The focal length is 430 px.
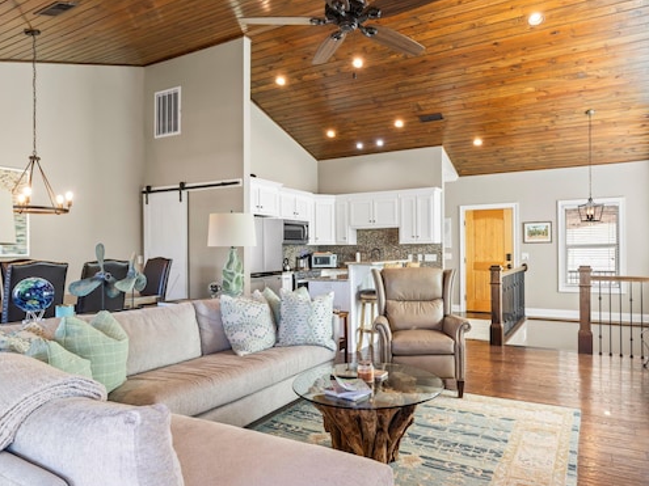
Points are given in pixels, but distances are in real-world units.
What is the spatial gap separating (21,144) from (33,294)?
12.0ft

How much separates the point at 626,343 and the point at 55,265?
7226 mm

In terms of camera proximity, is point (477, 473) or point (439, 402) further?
point (439, 402)

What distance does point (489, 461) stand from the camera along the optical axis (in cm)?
233

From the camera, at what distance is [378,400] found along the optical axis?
2.19 meters

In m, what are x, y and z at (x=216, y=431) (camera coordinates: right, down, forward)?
(-0.42, 0.74, 1.71)

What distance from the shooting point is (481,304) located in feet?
27.9

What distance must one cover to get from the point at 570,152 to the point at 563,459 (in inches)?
233

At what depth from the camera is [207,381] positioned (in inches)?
100

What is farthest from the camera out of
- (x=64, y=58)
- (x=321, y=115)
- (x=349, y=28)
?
(x=321, y=115)

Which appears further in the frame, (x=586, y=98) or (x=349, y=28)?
(x=586, y=98)

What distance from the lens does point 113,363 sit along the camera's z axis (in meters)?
2.36

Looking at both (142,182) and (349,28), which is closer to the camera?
(349,28)

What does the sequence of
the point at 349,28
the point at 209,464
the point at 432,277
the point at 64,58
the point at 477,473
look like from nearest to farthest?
the point at 209,464 < the point at 477,473 < the point at 349,28 < the point at 432,277 < the point at 64,58

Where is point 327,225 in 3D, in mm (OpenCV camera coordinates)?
(60, -297, 7613)

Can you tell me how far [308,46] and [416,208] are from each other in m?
2.98

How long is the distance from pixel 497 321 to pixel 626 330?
10.3 ft

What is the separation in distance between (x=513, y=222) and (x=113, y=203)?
260 inches

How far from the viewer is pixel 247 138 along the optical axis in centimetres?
534

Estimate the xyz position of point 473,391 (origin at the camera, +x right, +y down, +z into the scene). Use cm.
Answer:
(127, 126, 354)

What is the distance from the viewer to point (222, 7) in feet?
14.8

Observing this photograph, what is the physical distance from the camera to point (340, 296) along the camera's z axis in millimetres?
5044

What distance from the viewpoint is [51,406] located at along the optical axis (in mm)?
1104
